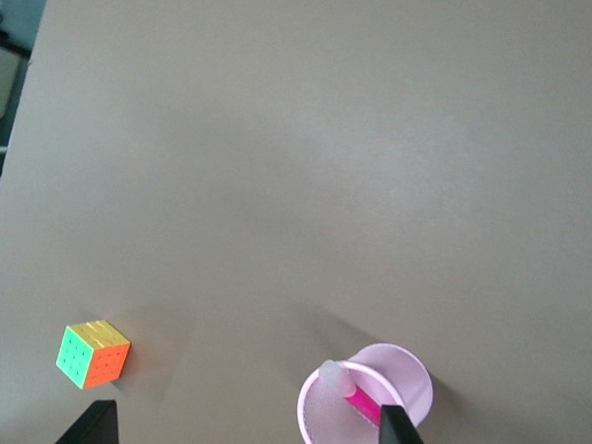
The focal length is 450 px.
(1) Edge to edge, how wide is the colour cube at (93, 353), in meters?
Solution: 0.082 m
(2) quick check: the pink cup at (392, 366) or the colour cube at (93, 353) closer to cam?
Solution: the pink cup
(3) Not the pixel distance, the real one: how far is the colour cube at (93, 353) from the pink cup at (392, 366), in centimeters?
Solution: 36.8 cm
